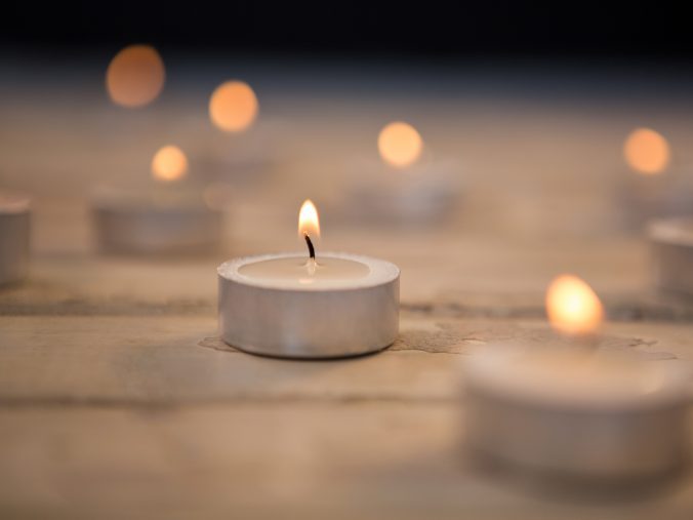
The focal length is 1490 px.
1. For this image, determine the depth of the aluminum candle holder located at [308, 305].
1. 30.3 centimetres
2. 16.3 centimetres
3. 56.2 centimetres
1.
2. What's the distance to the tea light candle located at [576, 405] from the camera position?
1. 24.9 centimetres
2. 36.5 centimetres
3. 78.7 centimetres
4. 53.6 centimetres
1.
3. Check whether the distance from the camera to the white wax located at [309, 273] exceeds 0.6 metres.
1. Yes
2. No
2.
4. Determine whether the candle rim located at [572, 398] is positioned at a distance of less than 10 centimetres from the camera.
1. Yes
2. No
2.
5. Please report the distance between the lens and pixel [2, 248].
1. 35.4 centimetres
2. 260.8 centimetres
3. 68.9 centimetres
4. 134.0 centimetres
1.
